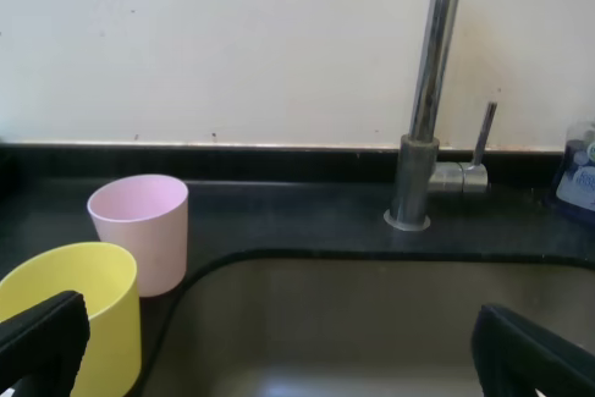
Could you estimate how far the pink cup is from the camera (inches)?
13.9
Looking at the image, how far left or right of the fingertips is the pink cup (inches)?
left 5.3
